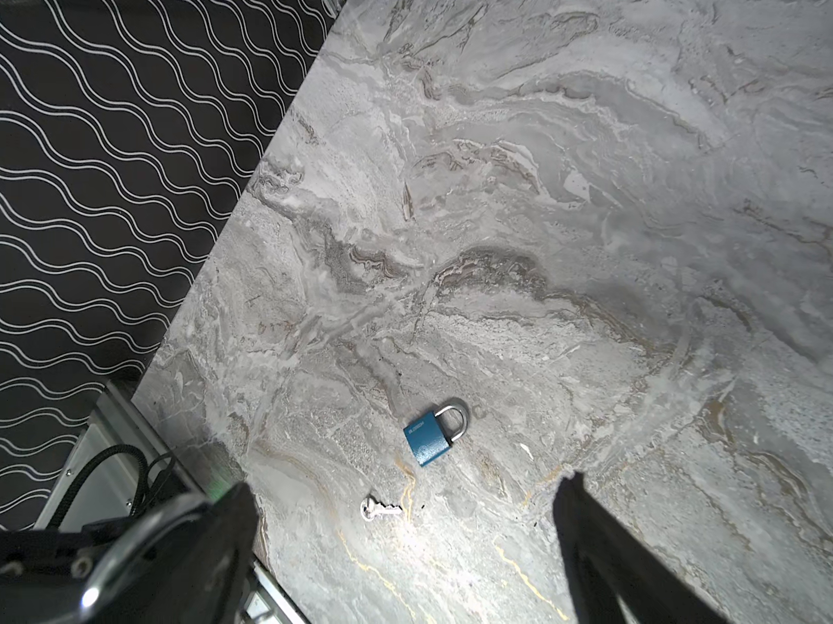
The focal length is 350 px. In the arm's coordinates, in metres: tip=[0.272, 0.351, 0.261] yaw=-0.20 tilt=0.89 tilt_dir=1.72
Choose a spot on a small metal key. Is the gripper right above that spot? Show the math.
Small metal key: pixel (371, 508)
Where the gripper would land: (510, 456)
Gap right in the picture: about -0.137 m
Gap up in the picture: about -0.045 m
Picture right, in the arm's axes = (cos(yaw), sin(yaw)) = (cos(-0.20), sin(-0.20)) = (0.980, -0.199)
Picture up, in the arm's axes = (-sin(yaw), cos(yaw)) = (0.199, 0.980)
Move = gap right * picture right + gap up * picture up = -0.137 * (0.980, -0.199) + (-0.045) * (0.199, 0.980) = (-0.143, -0.017) m
New position = tip + move = (0.272, 0.351) + (-0.143, -0.017) = (0.129, 0.334) m
Distance to move = sqrt((-0.143)^2 + (-0.017)^2) = 0.144 m
Lined up (within 0.02 m)? 0.144 >= 0.02, so no
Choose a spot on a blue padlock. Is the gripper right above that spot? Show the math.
Blue padlock: pixel (424, 434)
Where the gripper would land: (510, 456)
Gap right in the picture: about -0.076 m
Gap up in the picture: about 0.018 m
Picture right, in the arm's axes = (cos(yaw), sin(yaw)) = (cos(-0.20), sin(-0.20)) = (0.980, -0.199)
Picture up, in the arm's axes = (-sin(yaw), cos(yaw)) = (0.199, 0.980)
Move = gap right * picture right + gap up * picture up = -0.076 * (0.980, -0.199) + 0.018 * (0.199, 0.980) = (-0.071, 0.033) m
New position = tip + move = (0.272, 0.351) + (-0.071, 0.033) = (0.201, 0.384) m
Distance to move = sqrt((-0.071)^2 + 0.033^2) = 0.078 m
Lined up (within 0.02 m)? 0.078 >= 0.02, so no
